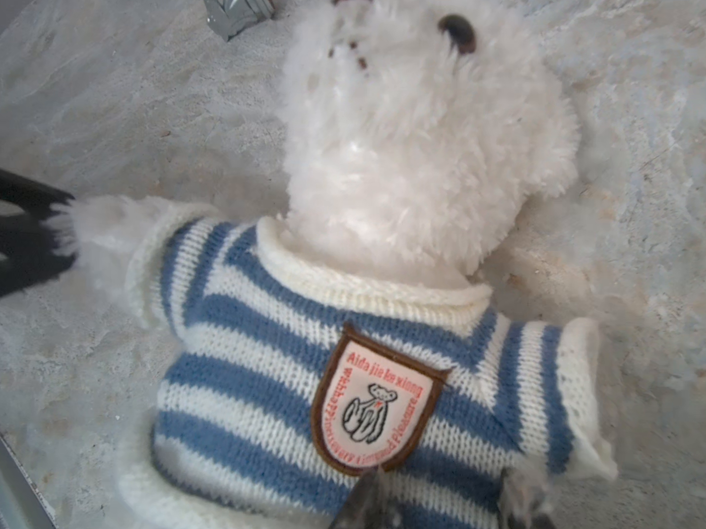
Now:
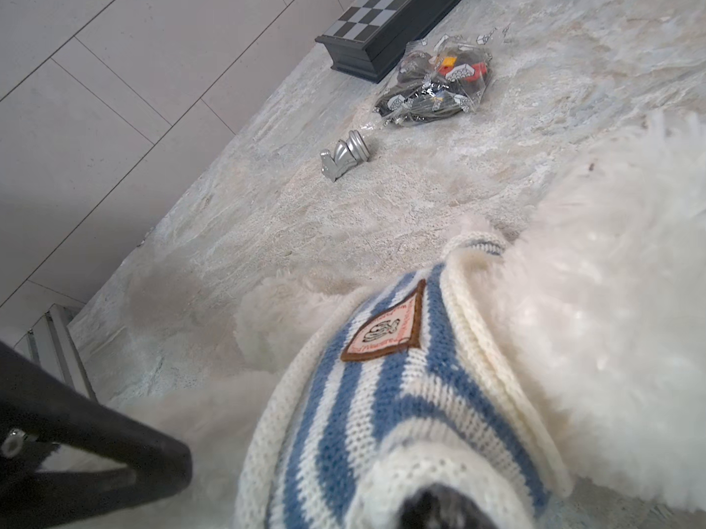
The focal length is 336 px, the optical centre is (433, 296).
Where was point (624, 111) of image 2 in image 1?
[581, 7]
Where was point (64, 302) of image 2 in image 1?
out of view
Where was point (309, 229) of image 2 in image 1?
[193, 103]
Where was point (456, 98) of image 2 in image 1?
out of view
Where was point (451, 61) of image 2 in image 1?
out of view
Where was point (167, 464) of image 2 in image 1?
moved
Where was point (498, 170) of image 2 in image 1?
hidden
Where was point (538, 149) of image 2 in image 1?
hidden
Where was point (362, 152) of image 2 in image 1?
[263, 4]
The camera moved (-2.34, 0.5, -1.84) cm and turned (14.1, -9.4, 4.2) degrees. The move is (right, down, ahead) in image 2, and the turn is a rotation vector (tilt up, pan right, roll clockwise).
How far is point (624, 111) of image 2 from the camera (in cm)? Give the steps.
Match in image 1: (581, 7)
Lens distortion: small, but non-square pixels can throw off triangulation
Depth: about 25.2 cm
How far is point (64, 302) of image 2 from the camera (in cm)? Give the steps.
Match in image 1: out of view, so can't triangulate
Depth: about 48.3 cm
